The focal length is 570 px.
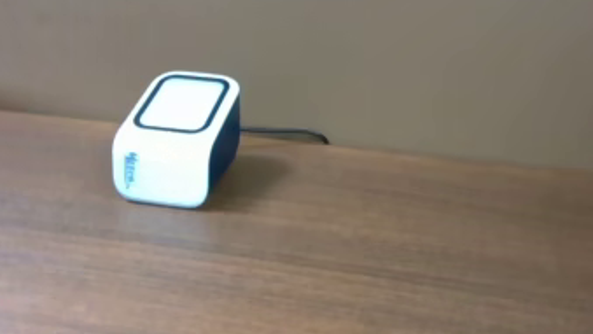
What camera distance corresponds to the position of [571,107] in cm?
56.5

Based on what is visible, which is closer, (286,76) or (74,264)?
(74,264)

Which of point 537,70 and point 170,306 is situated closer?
point 170,306

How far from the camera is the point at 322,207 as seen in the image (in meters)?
0.52

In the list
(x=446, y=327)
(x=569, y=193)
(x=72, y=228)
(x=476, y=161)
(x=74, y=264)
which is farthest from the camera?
(x=476, y=161)

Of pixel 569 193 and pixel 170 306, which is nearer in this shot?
pixel 170 306

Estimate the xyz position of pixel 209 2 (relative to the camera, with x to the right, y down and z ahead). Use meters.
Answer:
(-0.091, -0.175, 0.616)

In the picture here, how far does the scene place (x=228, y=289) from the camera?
41.5 cm

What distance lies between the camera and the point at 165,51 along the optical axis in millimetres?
655

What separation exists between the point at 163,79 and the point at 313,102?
163 mm

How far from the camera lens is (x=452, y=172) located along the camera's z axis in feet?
1.91

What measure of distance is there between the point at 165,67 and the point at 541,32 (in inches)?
16.15

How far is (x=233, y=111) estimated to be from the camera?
544 millimetres

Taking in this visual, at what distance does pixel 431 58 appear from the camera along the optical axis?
1.905ft

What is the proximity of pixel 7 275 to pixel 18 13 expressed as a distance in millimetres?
371

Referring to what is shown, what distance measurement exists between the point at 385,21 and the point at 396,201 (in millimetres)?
188

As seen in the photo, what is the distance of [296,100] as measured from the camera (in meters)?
0.64

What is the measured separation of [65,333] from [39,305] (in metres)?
0.04

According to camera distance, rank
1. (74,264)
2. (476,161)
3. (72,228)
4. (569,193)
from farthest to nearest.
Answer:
(476,161) > (569,193) > (72,228) > (74,264)

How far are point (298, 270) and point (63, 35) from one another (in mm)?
427

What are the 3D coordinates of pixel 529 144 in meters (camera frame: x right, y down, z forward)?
(0.254, -0.025, 0.593)

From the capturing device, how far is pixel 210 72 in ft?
2.14

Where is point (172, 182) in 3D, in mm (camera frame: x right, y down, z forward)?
(-106, 14, 508)
